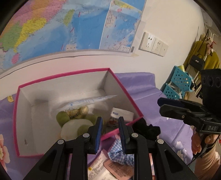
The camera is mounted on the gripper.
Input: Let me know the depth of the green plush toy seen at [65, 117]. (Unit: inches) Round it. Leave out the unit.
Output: 6
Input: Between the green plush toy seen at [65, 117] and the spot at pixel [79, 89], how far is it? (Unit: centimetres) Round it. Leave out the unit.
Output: 14
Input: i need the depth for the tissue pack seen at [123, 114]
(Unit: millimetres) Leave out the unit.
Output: 190
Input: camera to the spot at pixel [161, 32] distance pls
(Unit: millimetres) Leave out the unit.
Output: 273
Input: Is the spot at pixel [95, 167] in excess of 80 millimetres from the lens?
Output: Yes
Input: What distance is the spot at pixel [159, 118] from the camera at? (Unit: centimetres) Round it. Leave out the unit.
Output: 30
